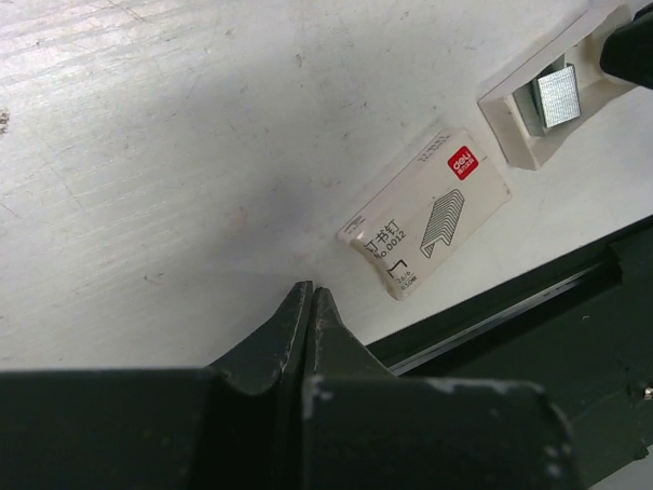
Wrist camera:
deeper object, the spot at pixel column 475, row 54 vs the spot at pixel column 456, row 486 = spot at pixel column 475, row 54
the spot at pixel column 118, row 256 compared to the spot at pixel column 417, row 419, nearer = spot at pixel column 417, row 419
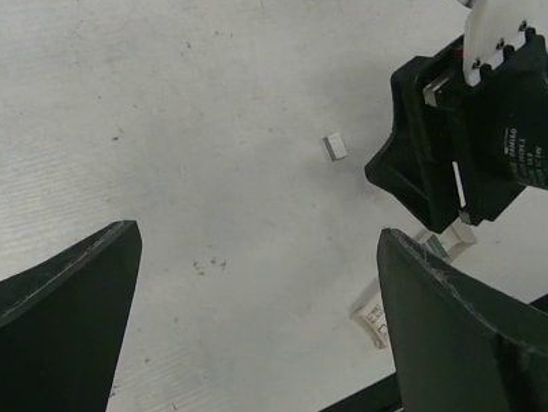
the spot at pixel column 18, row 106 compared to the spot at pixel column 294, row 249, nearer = spot at pixel column 18, row 106
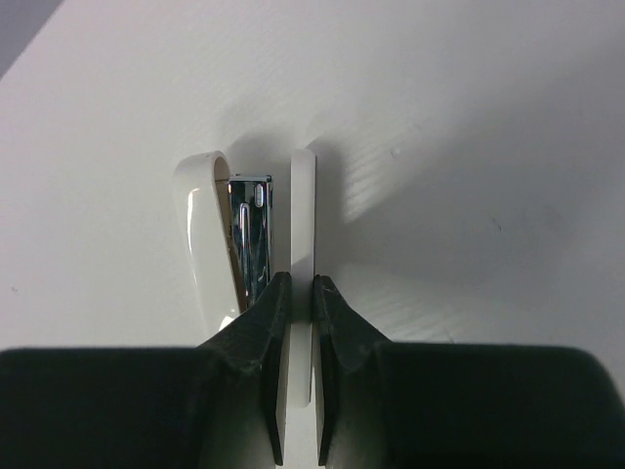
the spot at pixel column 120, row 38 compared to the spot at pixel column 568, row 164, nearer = spot at pixel column 568, row 164
